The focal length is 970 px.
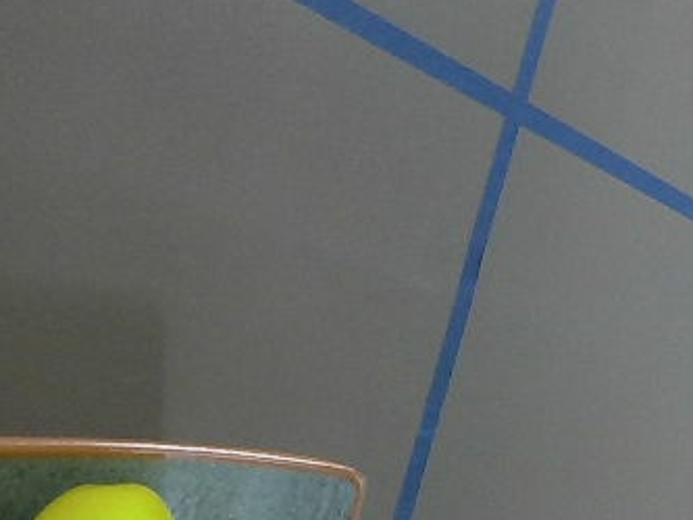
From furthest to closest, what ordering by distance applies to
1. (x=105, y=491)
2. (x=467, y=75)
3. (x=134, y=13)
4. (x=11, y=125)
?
(x=467, y=75), (x=134, y=13), (x=11, y=125), (x=105, y=491)

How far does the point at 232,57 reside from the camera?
31.2 cm

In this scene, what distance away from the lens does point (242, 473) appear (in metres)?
0.264

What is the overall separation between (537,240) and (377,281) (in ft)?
0.307

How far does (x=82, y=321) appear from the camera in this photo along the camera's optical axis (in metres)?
0.289

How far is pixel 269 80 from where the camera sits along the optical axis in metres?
0.323

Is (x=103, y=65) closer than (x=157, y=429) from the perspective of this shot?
Yes

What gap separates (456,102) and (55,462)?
0.222 metres

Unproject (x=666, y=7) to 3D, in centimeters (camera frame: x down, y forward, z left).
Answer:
(-11.7, 46.5, -14.8)

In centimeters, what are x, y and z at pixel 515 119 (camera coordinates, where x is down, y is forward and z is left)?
(-5.8, 40.8, -6.9)

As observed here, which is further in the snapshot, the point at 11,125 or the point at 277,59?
the point at 277,59

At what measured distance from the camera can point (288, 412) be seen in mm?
349

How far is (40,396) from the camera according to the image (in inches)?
11.15

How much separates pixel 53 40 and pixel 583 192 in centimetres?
25.9

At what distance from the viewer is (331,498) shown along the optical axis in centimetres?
28.2

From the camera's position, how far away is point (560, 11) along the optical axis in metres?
0.417

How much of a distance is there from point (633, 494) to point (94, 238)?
1.105ft

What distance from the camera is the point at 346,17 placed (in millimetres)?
342

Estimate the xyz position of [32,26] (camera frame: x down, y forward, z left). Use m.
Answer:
(-0.066, 0.266, 0.089)

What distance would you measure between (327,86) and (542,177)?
126mm

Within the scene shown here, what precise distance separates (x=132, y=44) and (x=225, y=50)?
0.034 meters

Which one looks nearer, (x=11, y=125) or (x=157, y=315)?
(x=11, y=125)

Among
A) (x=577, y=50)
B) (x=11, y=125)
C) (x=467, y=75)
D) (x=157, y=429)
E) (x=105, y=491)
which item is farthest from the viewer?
(x=577, y=50)
